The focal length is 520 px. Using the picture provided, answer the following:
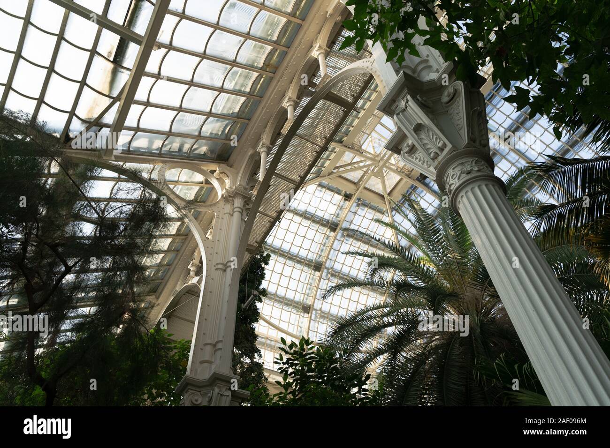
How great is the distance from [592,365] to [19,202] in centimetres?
659

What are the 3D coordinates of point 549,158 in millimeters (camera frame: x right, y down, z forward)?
(4069, -1096, 8656)

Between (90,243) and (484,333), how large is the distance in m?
7.34

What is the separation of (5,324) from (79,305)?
0.96m

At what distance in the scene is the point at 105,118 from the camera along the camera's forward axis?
40.9 ft

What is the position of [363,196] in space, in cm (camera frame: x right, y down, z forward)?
(332, -159, 2961)

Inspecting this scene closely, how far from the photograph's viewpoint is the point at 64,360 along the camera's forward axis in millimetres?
7094

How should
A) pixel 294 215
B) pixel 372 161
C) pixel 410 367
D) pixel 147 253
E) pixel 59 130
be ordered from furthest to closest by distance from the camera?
1. pixel 294 215
2. pixel 372 161
3. pixel 59 130
4. pixel 410 367
5. pixel 147 253

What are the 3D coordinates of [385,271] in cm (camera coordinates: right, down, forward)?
(210, 124, 1353)

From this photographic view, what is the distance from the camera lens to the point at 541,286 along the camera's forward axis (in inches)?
150

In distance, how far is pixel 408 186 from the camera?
92.7ft

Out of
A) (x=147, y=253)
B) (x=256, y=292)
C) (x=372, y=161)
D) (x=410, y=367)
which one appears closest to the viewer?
(x=147, y=253)

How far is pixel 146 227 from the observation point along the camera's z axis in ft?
28.2

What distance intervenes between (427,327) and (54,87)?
31.6 feet

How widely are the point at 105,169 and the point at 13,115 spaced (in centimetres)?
268

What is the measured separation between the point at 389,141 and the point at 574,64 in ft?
7.04

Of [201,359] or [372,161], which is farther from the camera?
[372,161]

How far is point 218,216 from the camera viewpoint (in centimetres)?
1319

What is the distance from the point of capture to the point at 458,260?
11.9 metres

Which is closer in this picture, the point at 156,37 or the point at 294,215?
the point at 156,37

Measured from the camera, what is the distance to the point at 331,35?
1223 centimetres

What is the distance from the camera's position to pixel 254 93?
44.4 feet

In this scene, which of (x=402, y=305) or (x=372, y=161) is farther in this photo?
(x=372, y=161)
